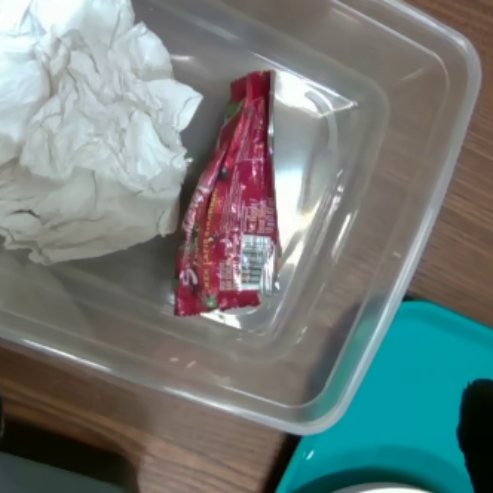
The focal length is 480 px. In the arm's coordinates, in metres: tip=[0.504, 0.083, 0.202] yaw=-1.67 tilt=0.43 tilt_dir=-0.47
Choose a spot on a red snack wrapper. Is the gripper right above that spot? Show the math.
Red snack wrapper: pixel (227, 254)
Spot straight below the gripper: (179, 273)
Error right in the picture ≈ 0.027 m
Error up in the picture ≈ 0.009 m
Picture right, in the arm's axes = (cos(yaw), sin(yaw)) = (cos(-1.67), sin(-1.67)) = (-0.099, -0.995)
Picture up, in the arm's axes = (-sin(yaw), cos(yaw)) = (0.995, -0.099)
Move = error right × picture right + error up × picture up = 0.027 × (-0.099, -0.995) + 0.009 × (0.995, -0.099) = (0.006, -0.028) m
New position = tip + move = (0.504, 0.083) + (0.006, -0.028) = (0.510, 0.055) m
Distance to move = √(0.006² + (-0.028)²) = 0.029 m
Lined up (within 0.02 m)? 0.029 ≥ 0.02, so no
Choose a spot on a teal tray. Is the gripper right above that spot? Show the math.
Teal tray: pixel (389, 443)
Spot straight below the gripper: (179, 273)
Error right in the picture ≈ 0.145 m
Error up in the picture ≈ -0.124 m
Picture right, in the arm's axes = (cos(yaw), sin(yaw)) = (cos(-1.67), sin(-1.67)) = (-0.099, -0.995)
Picture up, in the arm's axes = (-sin(yaw), cos(yaw)) = (0.995, -0.099)
Move = error right × picture right + error up × picture up = 0.145 × (-0.099, -0.995) + (-0.124) × (0.995, -0.099) = (-0.138, -0.132) m
New position = tip + move = (0.504, 0.083) + (-0.138, -0.132) = (0.366, -0.049) m
Distance to move = √((-0.138)² + (-0.132)²) = 0.191 m
Lined up (within 0.02 m)? 0.191 ≥ 0.02, so no
